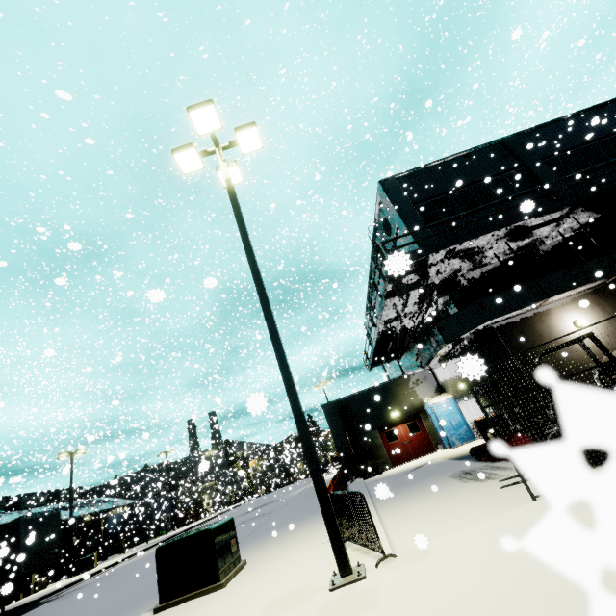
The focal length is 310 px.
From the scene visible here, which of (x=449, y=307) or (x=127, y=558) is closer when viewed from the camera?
(x=449, y=307)

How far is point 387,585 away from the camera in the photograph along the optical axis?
147 inches

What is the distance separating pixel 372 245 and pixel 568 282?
43.8 feet

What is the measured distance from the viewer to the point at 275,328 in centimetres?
605

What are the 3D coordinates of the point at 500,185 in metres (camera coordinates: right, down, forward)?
(11.17, -7.14, 17.92)

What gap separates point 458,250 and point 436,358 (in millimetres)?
6297

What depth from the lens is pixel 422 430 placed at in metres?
20.2

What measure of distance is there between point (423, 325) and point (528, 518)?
56.4ft

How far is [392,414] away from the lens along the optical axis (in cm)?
2061

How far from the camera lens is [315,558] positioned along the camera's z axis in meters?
5.89

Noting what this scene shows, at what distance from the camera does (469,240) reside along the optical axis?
12789 mm

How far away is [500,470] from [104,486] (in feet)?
208

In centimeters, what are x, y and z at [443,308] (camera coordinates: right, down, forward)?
(737, 3, 1678)

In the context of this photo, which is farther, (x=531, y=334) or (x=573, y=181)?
(x=573, y=181)

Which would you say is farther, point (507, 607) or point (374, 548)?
point (374, 548)

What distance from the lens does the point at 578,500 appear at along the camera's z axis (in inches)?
161

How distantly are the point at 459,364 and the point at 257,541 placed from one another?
37.9 ft

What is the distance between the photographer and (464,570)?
3.43 meters

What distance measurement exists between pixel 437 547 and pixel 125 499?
6210 cm

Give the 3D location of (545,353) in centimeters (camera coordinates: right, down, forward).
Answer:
(508, 98, 659)

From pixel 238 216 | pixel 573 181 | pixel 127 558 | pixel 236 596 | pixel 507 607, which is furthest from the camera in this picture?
pixel 127 558

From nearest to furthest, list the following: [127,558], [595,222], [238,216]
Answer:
[238,216]
[595,222]
[127,558]

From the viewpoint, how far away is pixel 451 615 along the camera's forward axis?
2.71 m
